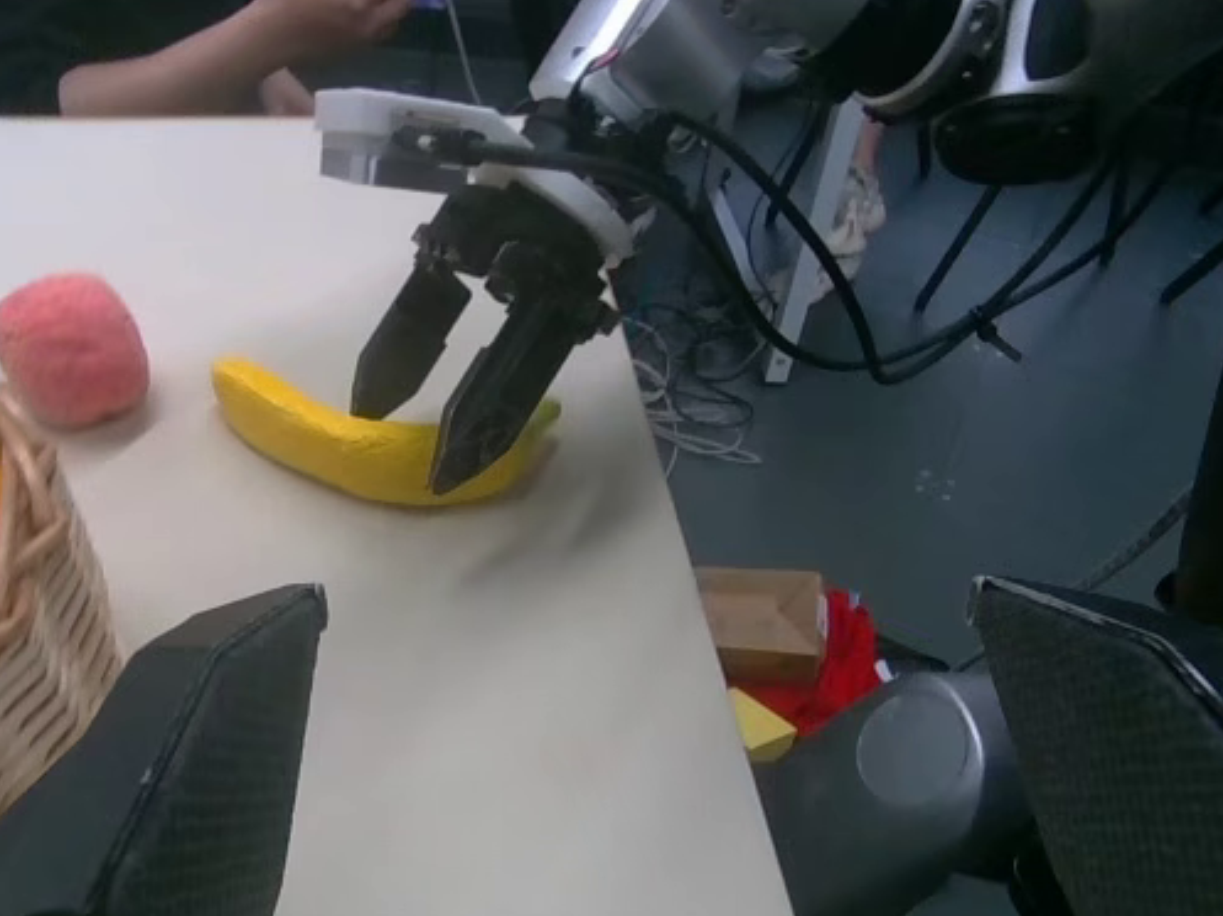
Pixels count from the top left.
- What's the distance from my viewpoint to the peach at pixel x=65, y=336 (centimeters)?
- 38.2 cm
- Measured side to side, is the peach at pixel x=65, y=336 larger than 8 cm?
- No
